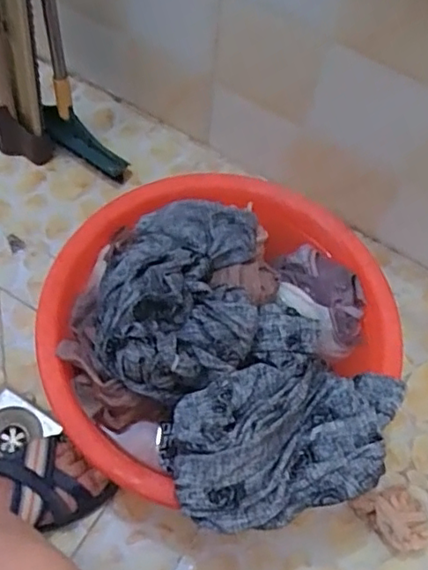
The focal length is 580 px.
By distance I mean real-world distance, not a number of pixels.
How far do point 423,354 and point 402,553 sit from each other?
0.253m

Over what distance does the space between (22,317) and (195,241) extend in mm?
272

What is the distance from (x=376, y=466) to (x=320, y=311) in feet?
0.632

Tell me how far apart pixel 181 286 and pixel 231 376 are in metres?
0.101

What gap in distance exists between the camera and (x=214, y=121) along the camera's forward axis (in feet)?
2.881

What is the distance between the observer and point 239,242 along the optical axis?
663mm

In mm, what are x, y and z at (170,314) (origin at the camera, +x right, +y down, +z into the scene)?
(-43, 29, 566)

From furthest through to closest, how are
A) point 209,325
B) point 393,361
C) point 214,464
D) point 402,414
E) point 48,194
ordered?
point 48,194, point 402,414, point 393,361, point 209,325, point 214,464

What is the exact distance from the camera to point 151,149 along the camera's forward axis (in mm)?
911

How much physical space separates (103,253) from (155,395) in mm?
197

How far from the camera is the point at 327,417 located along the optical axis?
0.585m

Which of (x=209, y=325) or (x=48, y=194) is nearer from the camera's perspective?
(x=209, y=325)

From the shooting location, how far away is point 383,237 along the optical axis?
86.0cm

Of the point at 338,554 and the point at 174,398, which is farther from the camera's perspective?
the point at 338,554

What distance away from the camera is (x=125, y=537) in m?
0.652

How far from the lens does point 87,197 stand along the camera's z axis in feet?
2.766

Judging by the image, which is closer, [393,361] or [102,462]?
[102,462]

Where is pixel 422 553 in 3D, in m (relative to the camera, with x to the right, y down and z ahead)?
(0.236, 0.305, 0.668)

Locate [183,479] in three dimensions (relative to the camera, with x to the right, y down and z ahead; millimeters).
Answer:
(-28, 178, 532)

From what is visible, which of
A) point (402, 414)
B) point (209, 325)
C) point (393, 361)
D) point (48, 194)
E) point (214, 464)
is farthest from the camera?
point (48, 194)

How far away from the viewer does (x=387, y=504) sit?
0.665 metres

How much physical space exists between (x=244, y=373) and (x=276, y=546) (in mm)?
234

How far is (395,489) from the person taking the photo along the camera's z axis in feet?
2.270
